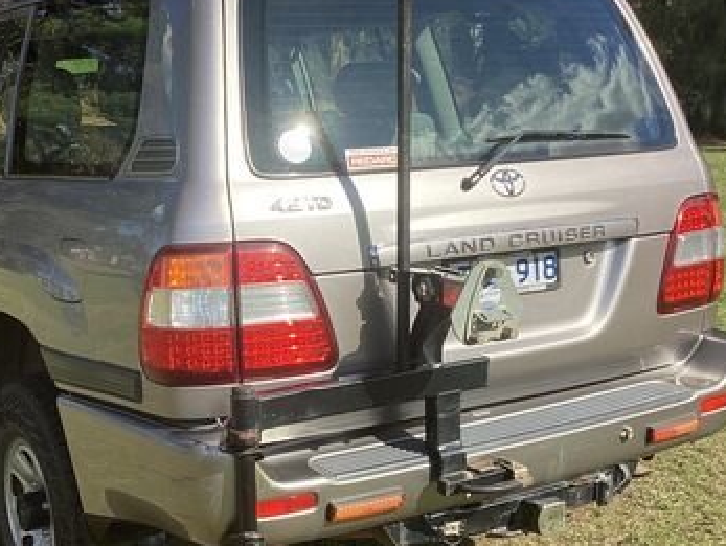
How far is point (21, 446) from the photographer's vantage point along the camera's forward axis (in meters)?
3.58

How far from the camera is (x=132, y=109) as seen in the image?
3135mm

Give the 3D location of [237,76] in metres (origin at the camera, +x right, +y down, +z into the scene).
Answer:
(-0.32, -0.50, 2.97)

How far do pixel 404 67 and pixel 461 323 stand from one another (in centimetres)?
67

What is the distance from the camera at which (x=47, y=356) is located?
10.9 feet

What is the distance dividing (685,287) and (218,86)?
164 cm

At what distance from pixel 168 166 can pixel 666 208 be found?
157 centimetres

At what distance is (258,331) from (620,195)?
4.11 feet

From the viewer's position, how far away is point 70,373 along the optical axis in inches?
126

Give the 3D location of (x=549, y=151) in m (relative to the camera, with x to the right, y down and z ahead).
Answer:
(0.54, -0.35, 3.41)

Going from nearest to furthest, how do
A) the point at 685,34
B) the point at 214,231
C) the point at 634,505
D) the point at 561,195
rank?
the point at 214,231, the point at 561,195, the point at 634,505, the point at 685,34

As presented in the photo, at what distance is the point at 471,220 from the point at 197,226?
2.55 ft

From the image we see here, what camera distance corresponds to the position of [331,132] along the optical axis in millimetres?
3072

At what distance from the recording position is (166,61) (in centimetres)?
304

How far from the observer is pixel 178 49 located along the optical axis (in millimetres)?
3010

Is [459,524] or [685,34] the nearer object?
[459,524]

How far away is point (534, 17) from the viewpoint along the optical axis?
3.64 m

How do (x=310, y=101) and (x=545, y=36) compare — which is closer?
(x=310, y=101)

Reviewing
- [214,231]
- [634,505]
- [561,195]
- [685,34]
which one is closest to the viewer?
[214,231]

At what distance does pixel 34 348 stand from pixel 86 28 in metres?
1.03

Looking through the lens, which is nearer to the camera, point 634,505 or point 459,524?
point 459,524

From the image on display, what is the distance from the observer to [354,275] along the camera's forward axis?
300 cm

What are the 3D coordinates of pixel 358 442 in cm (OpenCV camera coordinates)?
(-1, 44, 300)
